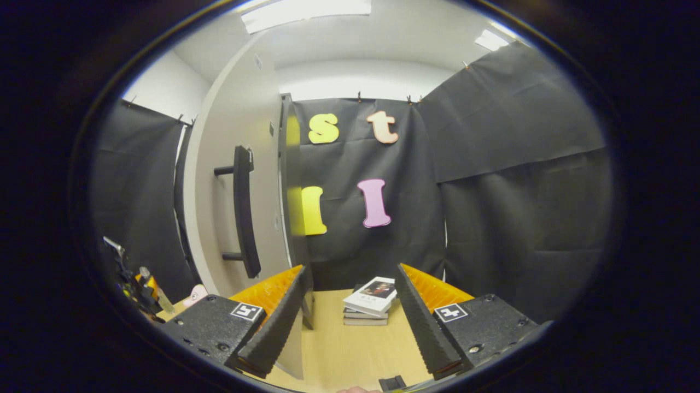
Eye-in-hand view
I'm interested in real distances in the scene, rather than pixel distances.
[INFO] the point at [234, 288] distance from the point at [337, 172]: 103.2 centimetres
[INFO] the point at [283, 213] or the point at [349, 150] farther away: The point at [349, 150]
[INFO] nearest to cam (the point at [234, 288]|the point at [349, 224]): The point at [234, 288]
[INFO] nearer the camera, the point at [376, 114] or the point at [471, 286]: The point at [471, 286]
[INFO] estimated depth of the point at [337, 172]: 112.2 centimetres
